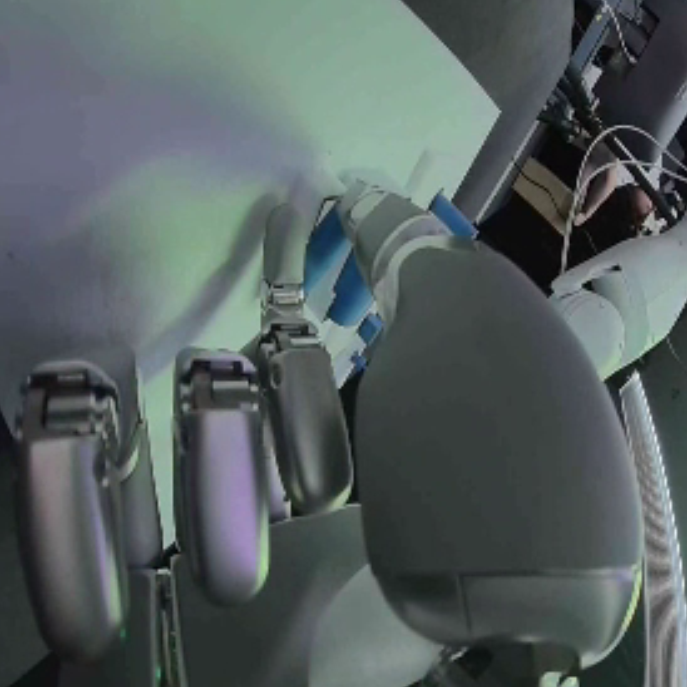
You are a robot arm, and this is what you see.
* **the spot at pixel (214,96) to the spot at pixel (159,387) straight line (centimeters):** 10
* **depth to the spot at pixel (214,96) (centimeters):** 7
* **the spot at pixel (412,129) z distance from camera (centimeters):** 17
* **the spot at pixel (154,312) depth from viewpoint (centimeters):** 10
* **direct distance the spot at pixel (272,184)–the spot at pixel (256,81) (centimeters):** 4
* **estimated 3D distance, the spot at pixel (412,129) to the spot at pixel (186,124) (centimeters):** 13
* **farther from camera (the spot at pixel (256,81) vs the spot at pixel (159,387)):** spot at pixel (159,387)
